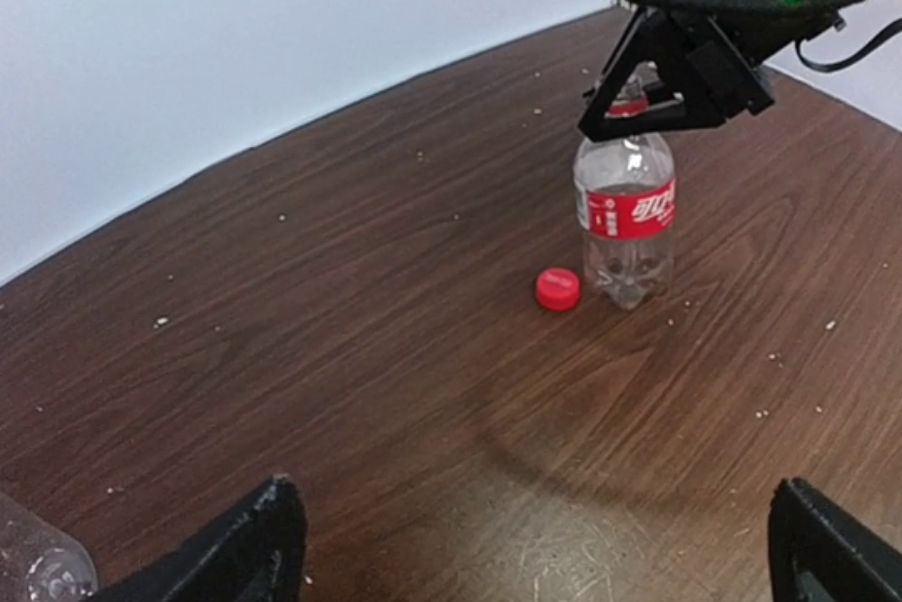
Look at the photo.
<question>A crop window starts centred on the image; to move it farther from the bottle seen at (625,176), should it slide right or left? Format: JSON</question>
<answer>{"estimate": "left"}</answer>
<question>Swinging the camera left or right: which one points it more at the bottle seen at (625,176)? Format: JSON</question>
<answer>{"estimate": "right"}</answer>
